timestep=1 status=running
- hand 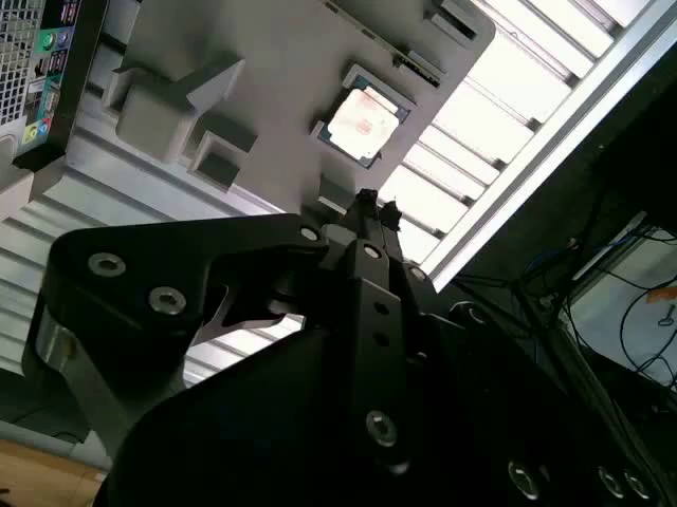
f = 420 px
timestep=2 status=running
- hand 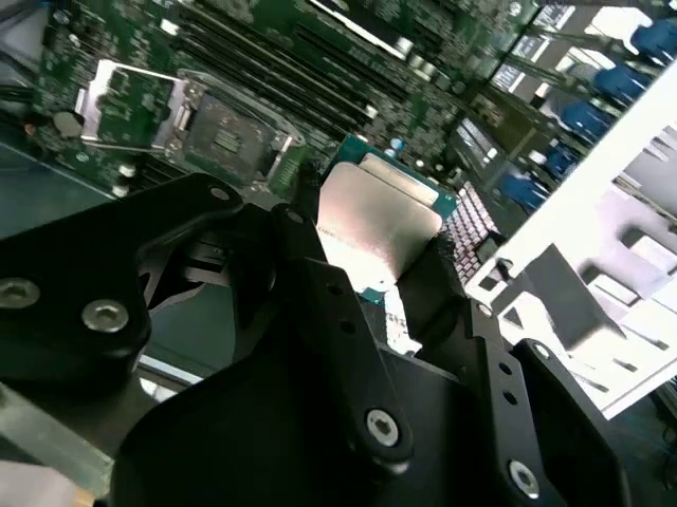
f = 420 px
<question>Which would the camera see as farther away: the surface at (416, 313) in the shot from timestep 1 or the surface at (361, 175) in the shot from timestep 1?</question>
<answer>surface at (361, 175) in the shot from timestep 1</answer>
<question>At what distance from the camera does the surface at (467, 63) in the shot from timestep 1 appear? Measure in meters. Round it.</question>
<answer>0.30</answer>
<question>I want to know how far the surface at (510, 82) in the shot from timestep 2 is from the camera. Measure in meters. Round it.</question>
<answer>0.30</answer>
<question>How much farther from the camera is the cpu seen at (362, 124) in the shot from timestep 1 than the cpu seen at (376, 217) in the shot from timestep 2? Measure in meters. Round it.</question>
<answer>0.17</answer>
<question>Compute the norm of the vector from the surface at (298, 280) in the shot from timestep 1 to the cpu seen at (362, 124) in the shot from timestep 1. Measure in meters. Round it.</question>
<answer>0.23</answer>
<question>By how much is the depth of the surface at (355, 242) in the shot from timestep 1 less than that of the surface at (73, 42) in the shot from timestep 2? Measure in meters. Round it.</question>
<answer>0.17</answer>
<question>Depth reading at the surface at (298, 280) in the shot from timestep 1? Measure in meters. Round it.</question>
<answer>0.11</answer>
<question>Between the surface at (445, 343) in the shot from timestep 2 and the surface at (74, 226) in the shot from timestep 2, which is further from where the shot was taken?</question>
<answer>surface at (445, 343) in the shot from timestep 2</answer>
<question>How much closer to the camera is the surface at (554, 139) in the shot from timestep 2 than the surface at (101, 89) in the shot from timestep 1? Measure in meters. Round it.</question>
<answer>0.12</answer>
